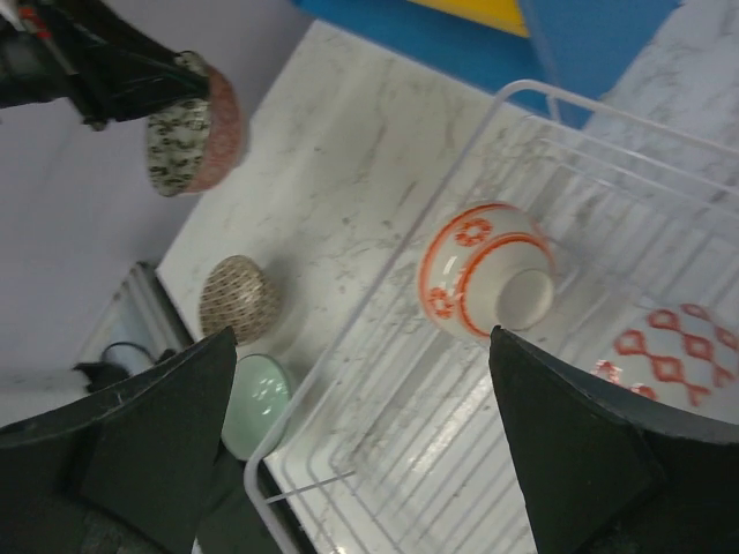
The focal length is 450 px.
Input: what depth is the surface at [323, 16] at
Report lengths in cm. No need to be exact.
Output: It's 65 cm away.
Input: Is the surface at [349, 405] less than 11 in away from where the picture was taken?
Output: No
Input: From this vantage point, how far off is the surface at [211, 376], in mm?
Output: Estimated at 127 mm.
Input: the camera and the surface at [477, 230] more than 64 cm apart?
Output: No
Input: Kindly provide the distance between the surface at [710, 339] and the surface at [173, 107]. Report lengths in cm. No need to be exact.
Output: It comes to 44 cm.
